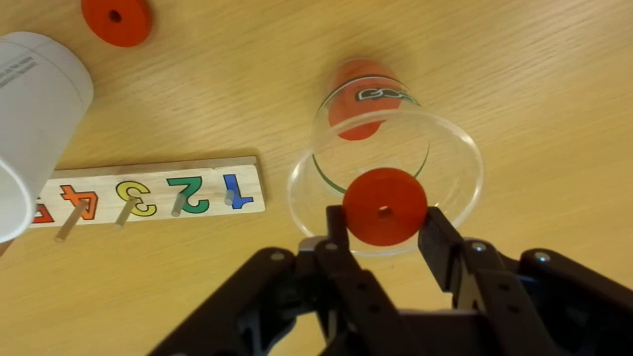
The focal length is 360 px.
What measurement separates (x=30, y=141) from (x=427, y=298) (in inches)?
16.60

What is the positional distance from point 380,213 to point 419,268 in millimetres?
279

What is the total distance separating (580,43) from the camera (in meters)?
0.243

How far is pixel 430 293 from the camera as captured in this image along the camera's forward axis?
0.441 m

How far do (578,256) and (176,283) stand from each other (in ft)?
1.476

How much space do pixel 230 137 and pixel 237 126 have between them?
0.012 m

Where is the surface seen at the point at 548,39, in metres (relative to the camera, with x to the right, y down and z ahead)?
(0.152, -0.093, 0.240)

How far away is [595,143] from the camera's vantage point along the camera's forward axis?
299mm

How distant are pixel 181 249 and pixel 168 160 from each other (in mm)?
117

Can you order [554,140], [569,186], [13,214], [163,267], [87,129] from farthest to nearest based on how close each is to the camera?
1. [163,267]
2. [569,186]
3. [554,140]
4. [87,129]
5. [13,214]

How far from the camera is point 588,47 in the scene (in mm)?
245

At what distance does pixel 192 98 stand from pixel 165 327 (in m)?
0.348

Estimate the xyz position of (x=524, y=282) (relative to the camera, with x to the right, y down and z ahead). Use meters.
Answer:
(0.066, 0.033, 0.116)

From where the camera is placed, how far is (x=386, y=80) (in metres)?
0.195

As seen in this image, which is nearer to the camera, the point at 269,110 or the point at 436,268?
the point at 436,268

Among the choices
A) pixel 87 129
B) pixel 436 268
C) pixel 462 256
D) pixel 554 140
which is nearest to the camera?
pixel 462 256

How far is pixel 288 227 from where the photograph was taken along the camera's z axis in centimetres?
35.4

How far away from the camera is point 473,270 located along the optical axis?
0.110m

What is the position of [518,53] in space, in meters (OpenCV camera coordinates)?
(0.136, -0.086, 0.246)

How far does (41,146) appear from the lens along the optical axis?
18.5cm

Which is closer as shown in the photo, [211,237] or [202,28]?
[202,28]

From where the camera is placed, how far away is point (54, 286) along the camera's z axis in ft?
1.331

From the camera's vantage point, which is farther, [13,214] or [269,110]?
[269,110]
